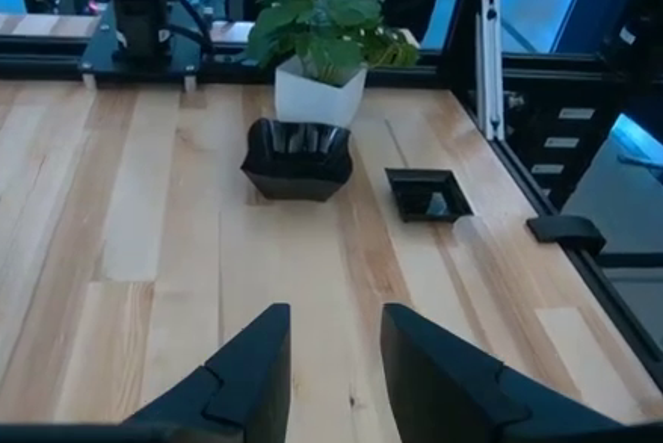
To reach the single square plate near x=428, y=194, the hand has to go right.
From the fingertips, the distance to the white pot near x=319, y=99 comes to 36.5cm.
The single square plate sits 42.6cm from the camera.
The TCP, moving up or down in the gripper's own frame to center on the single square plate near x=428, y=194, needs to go 4.9cm down.
